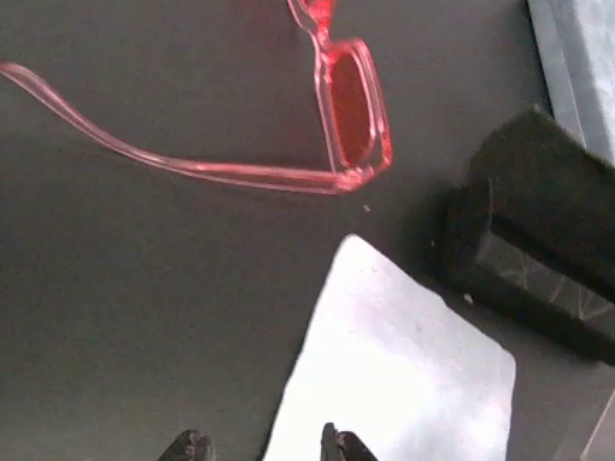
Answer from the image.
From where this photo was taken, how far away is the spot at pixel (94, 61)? ~21.4 cm
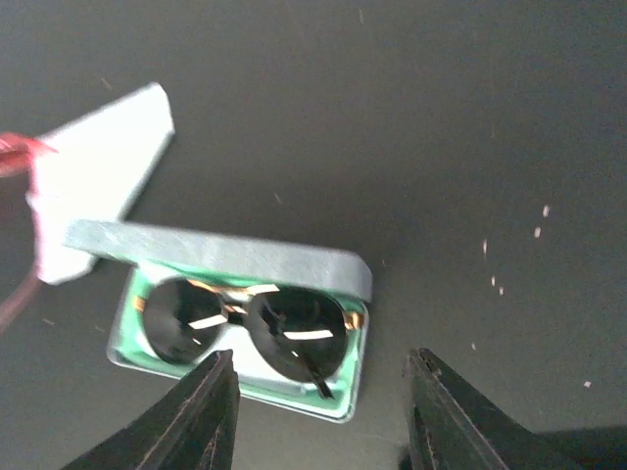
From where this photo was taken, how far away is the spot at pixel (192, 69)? ~31.8 cm
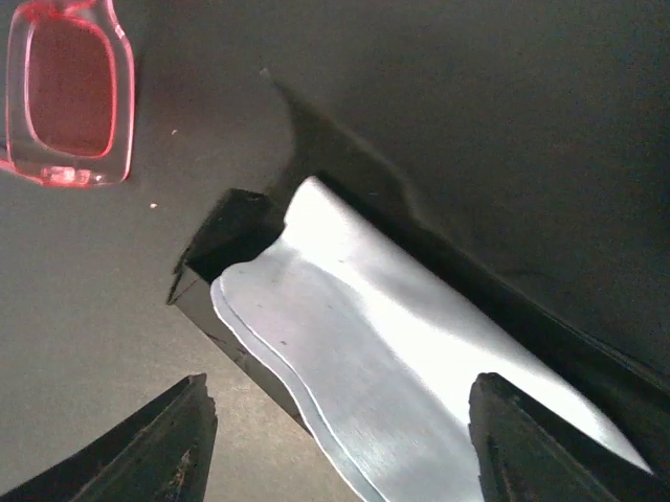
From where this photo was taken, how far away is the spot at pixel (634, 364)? ~12.5 cm
